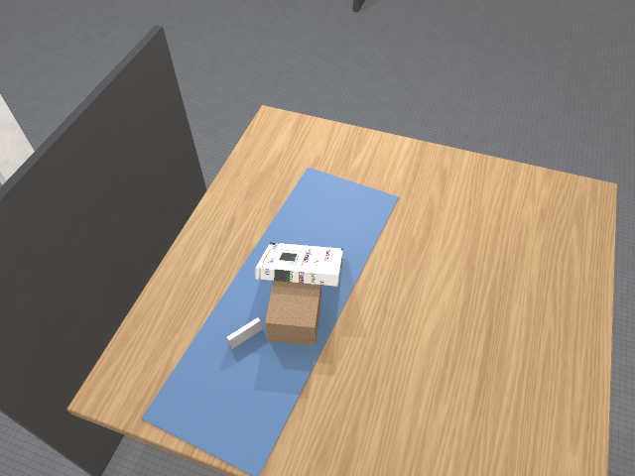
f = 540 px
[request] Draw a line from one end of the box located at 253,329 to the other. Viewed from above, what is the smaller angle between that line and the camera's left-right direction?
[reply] 37°
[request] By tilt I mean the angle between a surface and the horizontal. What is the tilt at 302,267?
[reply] 33°
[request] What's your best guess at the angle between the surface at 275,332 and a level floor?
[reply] 90°
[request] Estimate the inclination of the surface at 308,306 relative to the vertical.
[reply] 90°
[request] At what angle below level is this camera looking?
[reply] 53°
